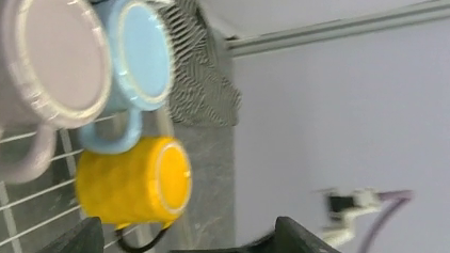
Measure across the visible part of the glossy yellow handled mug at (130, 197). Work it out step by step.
Actual size ≈ 11.1 cm
Edges: (82, 209), (191, 184)
Size in pixels = sqrt((191 - 82)^2 + (209 - 184)^2) = 112 px
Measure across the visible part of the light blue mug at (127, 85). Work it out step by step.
Actual size ≈ 13.6 cm
Edges: (118, 153), (139, 0)
Size in pixels = sqrt((139 - 118)^2 + (153 - 0)^2) = 154 px
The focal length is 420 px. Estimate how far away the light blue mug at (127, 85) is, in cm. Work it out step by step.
Depth = focal length * actual size / size in pixels = 420 * 13.6 / 154 = 37.1 cm
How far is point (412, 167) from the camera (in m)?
0.80
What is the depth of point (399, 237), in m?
0.80
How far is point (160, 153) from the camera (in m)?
0.38
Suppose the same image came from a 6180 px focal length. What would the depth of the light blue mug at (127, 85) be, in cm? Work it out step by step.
Depth = focal length * actual size / size in pixels = 6180 * 13.6 / 154 = 545.8 cm
